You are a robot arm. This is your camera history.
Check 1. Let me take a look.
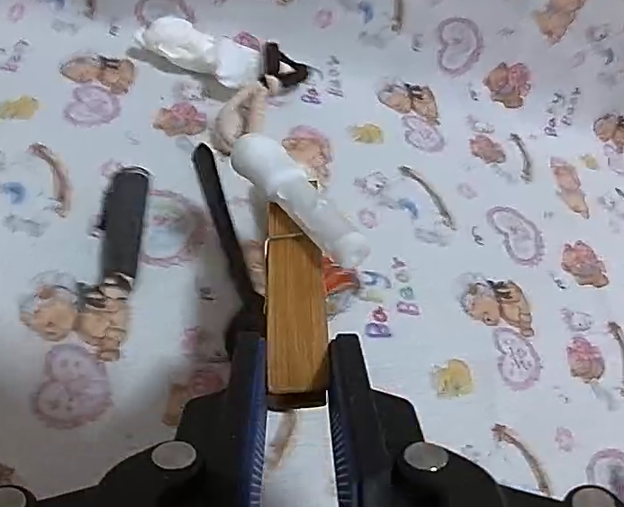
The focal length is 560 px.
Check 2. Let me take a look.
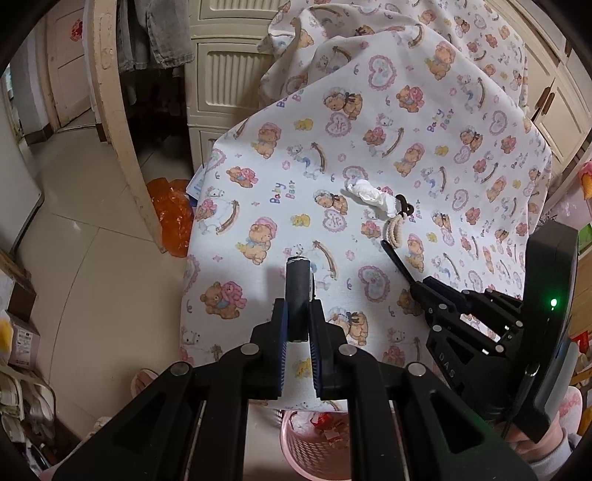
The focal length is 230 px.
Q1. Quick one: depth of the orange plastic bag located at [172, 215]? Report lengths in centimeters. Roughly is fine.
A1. 56 centimeters

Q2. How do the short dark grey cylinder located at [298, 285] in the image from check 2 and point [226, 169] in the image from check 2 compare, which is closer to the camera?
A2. The short dark grey cylinder located at [298, 285] in the image from check 2

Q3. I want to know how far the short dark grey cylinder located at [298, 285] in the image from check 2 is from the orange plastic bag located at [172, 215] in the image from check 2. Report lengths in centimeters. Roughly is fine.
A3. 55 centimeters

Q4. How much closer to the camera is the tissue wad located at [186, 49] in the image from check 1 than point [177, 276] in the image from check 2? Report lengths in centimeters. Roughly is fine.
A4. 34 centimeters

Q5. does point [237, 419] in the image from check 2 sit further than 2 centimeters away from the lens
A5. Yes

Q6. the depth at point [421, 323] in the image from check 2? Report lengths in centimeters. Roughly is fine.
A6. 18 centimeters

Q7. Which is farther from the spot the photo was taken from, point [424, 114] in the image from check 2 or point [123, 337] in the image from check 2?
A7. Point [123, 337] in the image from check 2

